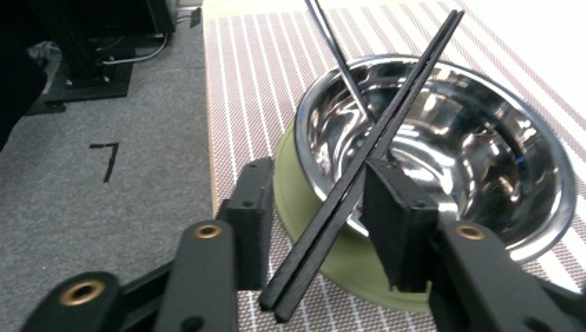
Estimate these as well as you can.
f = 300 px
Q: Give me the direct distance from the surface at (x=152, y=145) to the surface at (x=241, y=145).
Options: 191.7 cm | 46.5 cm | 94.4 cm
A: 94.4 cm
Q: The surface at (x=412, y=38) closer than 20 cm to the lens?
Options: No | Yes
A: No
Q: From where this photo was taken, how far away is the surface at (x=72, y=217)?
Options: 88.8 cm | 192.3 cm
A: 88.8 cm
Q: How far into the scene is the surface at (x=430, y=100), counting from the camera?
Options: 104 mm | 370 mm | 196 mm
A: 196 mm
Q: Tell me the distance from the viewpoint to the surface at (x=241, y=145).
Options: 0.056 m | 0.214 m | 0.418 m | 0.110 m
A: 0.214 m
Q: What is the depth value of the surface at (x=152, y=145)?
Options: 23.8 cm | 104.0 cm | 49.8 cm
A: 104.0 cm
